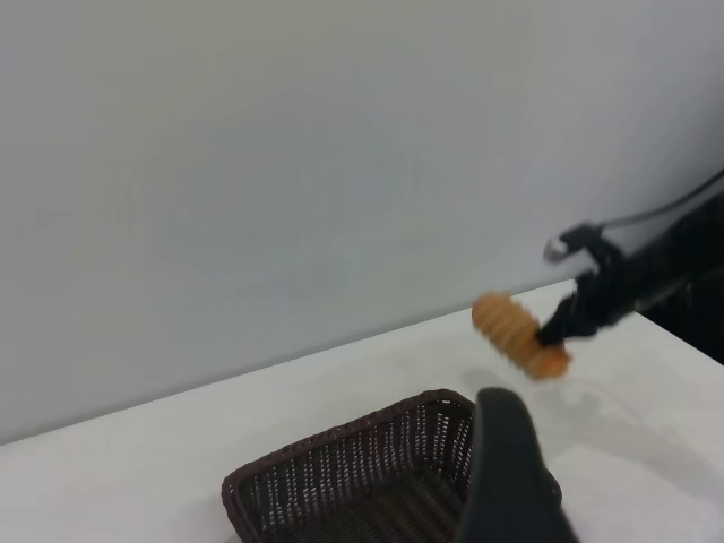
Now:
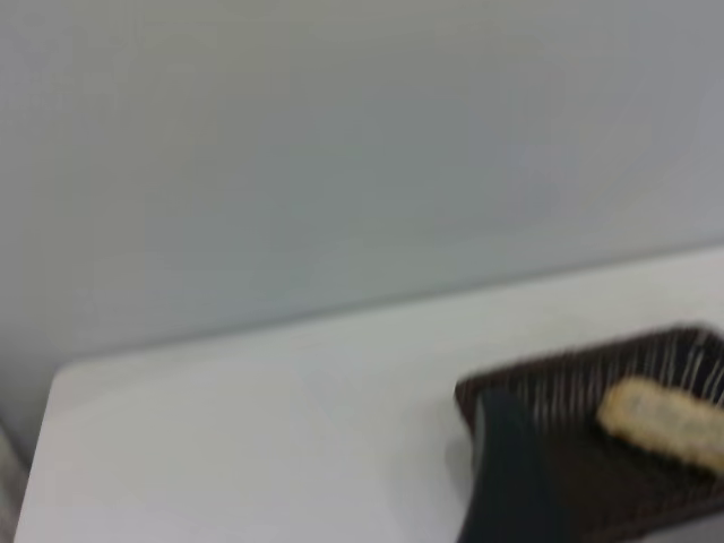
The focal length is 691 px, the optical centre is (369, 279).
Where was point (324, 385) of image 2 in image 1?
[83, 492]
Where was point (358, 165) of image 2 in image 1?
[115, 256]
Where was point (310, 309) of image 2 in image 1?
[68, 408]
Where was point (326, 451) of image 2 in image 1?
out of view
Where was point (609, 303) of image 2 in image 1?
[373, 376]
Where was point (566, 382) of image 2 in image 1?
[331, 461]
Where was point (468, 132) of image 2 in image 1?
[230, 222]
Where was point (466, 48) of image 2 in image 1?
[220, 144]
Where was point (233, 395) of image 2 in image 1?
out of view
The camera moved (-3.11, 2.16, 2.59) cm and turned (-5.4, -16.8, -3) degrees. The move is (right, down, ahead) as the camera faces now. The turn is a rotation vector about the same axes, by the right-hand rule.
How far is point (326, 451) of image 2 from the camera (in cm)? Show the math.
In image 1: out of view, so can't triangulate
Estimated depth: about 74.1 cm
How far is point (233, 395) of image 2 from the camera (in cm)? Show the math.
In image 1: out of view, so can't triangulate
Estimated depth: about 82.2 cm
